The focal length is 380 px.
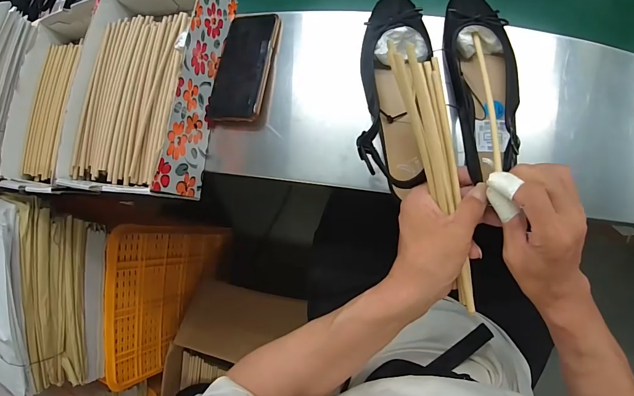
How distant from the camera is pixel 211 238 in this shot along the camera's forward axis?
1.18m

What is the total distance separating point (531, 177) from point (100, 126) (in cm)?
53.8

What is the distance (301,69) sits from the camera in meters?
1.53

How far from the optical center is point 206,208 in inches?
53.83

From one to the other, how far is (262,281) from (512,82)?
1.11m

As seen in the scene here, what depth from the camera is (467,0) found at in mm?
392

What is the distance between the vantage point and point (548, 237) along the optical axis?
0.27 meters

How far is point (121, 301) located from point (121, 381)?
213 millimetres

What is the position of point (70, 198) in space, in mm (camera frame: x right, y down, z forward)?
(-653, 3, 852)

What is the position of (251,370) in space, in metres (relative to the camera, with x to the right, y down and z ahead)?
(-0.069, 0.173, 0.353)

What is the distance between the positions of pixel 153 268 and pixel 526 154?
4.458ft

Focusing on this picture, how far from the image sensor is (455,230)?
0.31 meters

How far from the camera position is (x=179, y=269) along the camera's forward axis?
3.358 ft

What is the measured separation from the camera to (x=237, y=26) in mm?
518

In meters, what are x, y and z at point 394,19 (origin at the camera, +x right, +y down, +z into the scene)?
(0.089, -0.210, 0.406)

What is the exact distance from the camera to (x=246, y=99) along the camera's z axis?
537 millimetres
